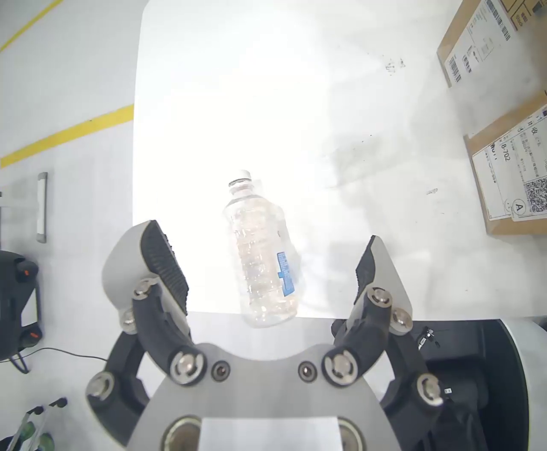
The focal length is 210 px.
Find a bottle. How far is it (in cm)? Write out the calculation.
Position in the image: (263, 273)
Edge pixels: (246, 170), (273, 324)
Apparent size = √((273 - 246)² + (324 - 170)²) = 156 px
True size ≈ 17.7 cm
Depth = focal length × true size / apparent size = 210 × 17.7 / 156 = 23.8 cm
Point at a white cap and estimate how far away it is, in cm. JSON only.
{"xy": [240, 174], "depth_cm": 24.6}
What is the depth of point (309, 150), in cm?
27.1
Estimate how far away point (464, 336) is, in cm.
49.9
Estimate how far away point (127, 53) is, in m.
1.15
